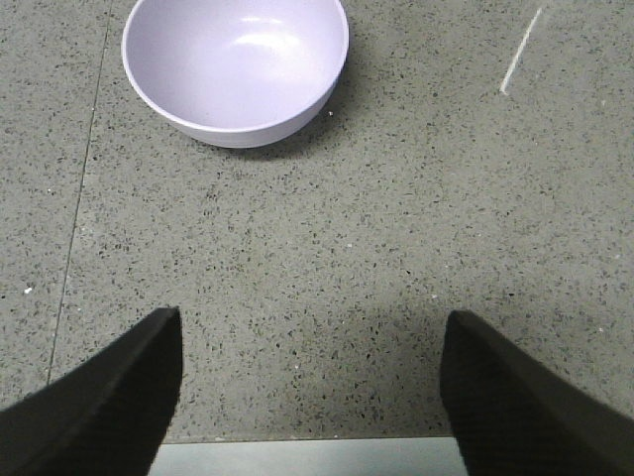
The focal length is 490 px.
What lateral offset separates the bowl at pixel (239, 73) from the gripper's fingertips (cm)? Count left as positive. 5.1
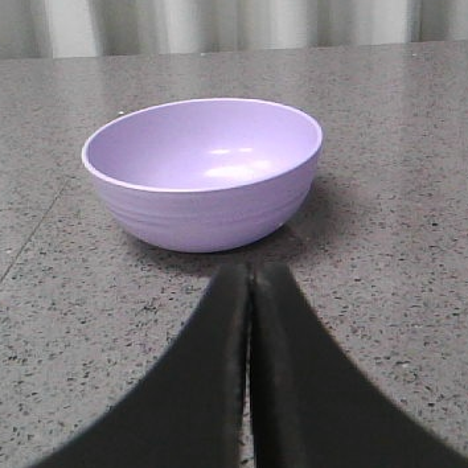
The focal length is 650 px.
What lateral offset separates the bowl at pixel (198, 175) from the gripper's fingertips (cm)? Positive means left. 3.1
